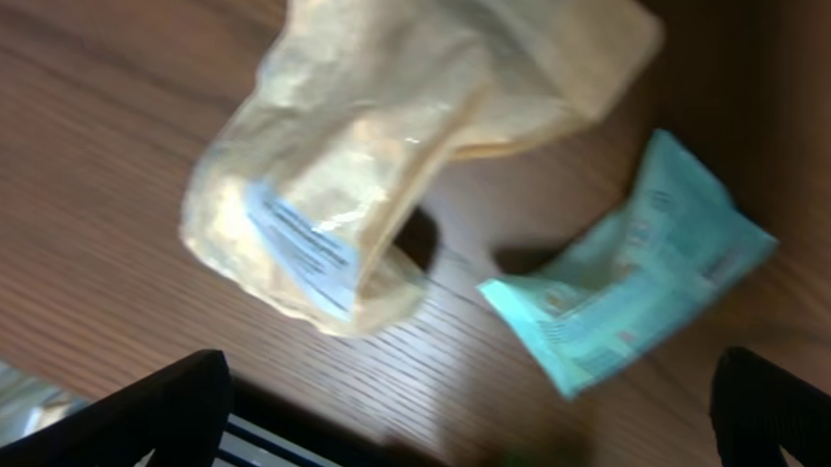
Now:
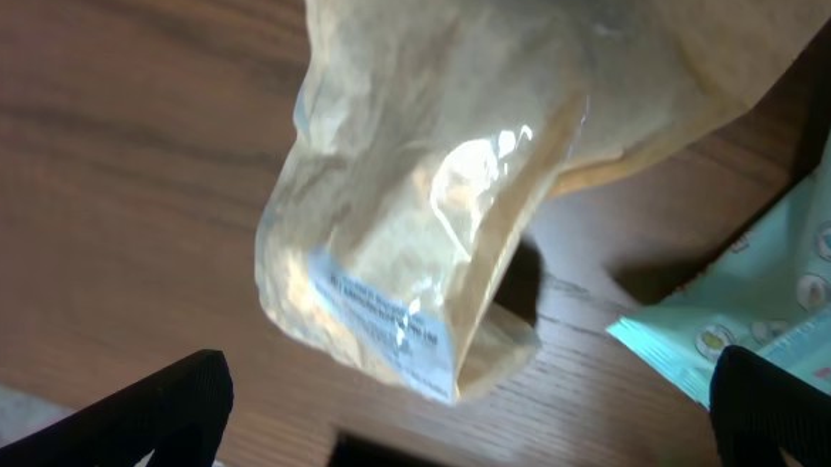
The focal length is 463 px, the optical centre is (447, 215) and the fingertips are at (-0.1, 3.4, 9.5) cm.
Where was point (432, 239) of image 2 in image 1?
[360, 178]
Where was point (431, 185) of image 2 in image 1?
[369, 135]
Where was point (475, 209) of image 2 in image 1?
[398, 159]
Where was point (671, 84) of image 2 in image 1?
[546, 97]
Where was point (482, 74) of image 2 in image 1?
[424, 60]
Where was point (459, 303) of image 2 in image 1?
[370, 233]
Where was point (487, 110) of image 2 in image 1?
[422, 85]
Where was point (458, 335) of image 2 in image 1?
[364, 258]
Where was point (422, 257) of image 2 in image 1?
[349, 192]
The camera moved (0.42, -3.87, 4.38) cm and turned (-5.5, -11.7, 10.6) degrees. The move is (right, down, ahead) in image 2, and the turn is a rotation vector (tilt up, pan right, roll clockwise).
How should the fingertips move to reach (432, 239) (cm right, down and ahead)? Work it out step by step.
Match in image 1: (360, 178)
Lens distortion: small
Corrected for the turn = (360, 178) rotated by (5.5, 11.7, -10.6) degrees = (445, 142)
Disparity in y = 142 - 239 = -97 px
Pixels from centre = 142 - 215 = -73 px
Depth = (focal length × move down - pixels from centre × move ahead) / disparity = (463 × (-3.87) - (-73) × 4.38) / (-97) = (-1791.81 - (-319.74)) / (-97) = -1472.07 / (-97) = 15.2 cm
Right of the camera = (x - centre x) × depth / focal length = (432 - 447) × 15.2 / 463 = -0.5 cm
Down from the camera = (y - centre y) × depth / focal length = (239 - 215) × 15.2 / 463 = 0.8 cm
Offset = (right, down, depth) - fingertips = (-0.5, 0.8, 15.2) - (-0.1, 3.4, 9.5) = (-0.4, -2.6, 5.7) cm
Between the fingers? no
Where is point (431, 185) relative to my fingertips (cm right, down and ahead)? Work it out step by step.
Match in image 1: (369, 135)
Lens distortion: small
Corrected for the turn = (369, 135) rotated by (5.5, 11.7, -10.6) degrees = (446, 97)
Disparity in y = 97 - 185 = -88 px
Pixels from centre = 97 - 215 = -118 px
Depth = (focal length × move down - pixels from centre × move ahead) / disparity = (463 × (-3.87) - (-118) × 4.38) / (-88) = (-1791.81 - (-516.84)) / (-88) = -1274.97 / (-88) = 14.5 cm
Right of the camera = (x - centre x) × depth / focal length = (431 - 447) × 14.5 / 463 = -0.5 cm
Down from the camera = (y - centre y) × depth / focal length = (185 - 215) × 14.5 / 463 = -0.9 cm
Offset = (right, down, depth) - fingertips = (-0.5, -0.9, 14.5) - (-0.1, 3.4, 9.5) = (-0.4, -4.3, 5.0) cm
Between the fingers? no
